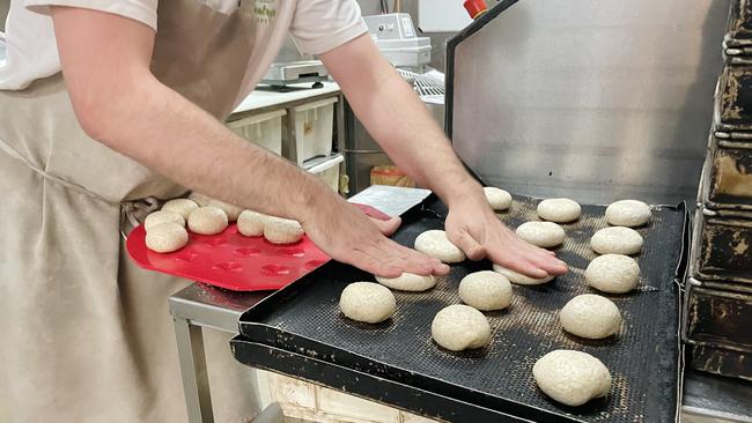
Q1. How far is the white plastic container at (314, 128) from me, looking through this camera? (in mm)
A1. Roughly 2636 millimeters from the viewpoint.

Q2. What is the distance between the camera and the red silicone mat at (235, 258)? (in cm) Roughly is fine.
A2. 112 centimeters, roughly.

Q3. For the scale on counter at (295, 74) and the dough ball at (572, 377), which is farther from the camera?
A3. Farther: the scale on counter

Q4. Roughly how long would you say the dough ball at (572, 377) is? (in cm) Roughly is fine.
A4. It measures roughly 8 centimeters.

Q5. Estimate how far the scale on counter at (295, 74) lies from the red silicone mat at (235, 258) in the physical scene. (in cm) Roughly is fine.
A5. Best guess: 137 centimeters.

